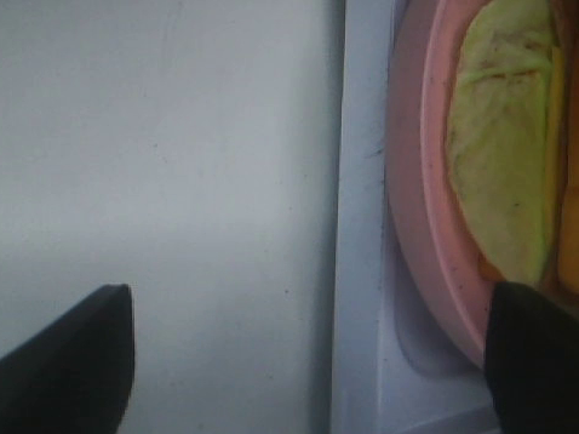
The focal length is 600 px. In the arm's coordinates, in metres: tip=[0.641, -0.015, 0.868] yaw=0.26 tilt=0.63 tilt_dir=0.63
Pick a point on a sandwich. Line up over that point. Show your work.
Sandwich: pixel (555, 146)
Spot straight below the gripper: (114, 212)
Gap right in the picture ≈ 0.146 m
Gap up in the picture ≈ 0.025 m
Picture right, in the arm's axes = (cos(yaw), sin(yaw)) = (cos(0.26), sin(0.26)) = (0.966, 0.257)
Picture up, in the arm's axes = (-sin(yaw), cos(yaw)) = (-0.257, 0.966)
Move = gap right × picture right + gap up × picture up = 0.146 × (0.966, 0.257) + 0.025 × (-0.257, 0.966) = (0.135, 0.062) m
Target = tip + move = (0.641, -0.015) + (0.135, 0.062) = (0.776, 0.047) m
Length of the move = √(0.135² + 0.062²) = 0.149 m
Lined up before the move (within 0.02 m)? 0.149 ≥ 0.02, so no
